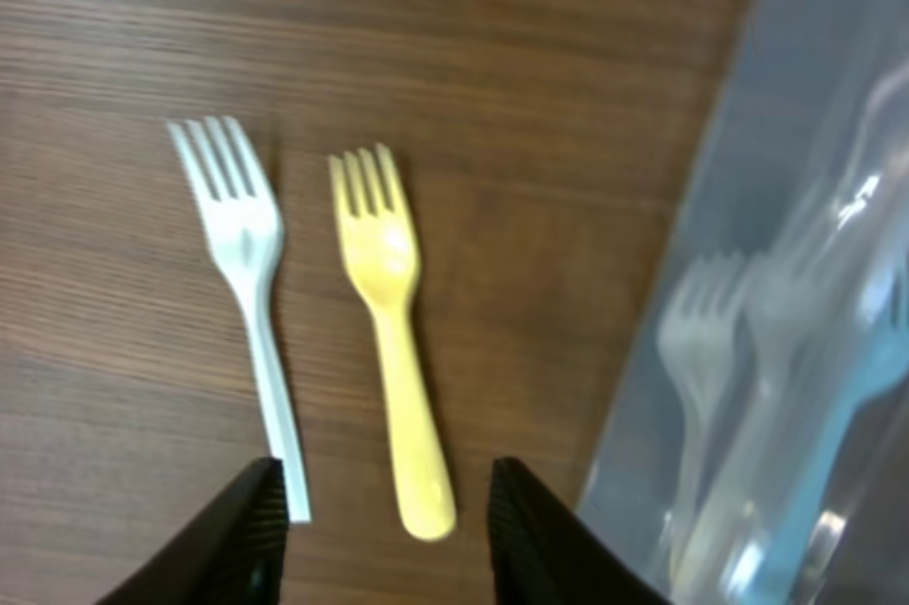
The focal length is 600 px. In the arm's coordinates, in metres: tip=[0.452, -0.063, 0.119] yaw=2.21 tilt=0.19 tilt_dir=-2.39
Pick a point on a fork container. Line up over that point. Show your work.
Fork container: pixel (843, 150)
Where the gripper would land: (398, 276)
Gap right in the image ≈ 0.150 m
Gap up in the image ≈ 0.046 m
Image right, in the arm's axes = (cos(yaw), sin(yaw)) = (cos(2.21), sin(2.21)) = (-0.597, 0.803)
Image up, in the arm's axes = (-sin(yaw), cos(yaw)) = (-0.803, -0.597)
Move = gap right * image right + gap up * image up = 0.150 * (-0.597, 0.803) + 0.046 * (-0.803, -0.597) = (-0.126, 0.093) m
New position = tip + move = (0.452, -0.063) + (-0.126, 0.093) = (0.326, 0.030) m
Distance to move = sqrt((-0.126)^2 + 0.093^2) = 0.157 m
Lined up already (within 0.02 m)? 0.157 >= 0.02, so no
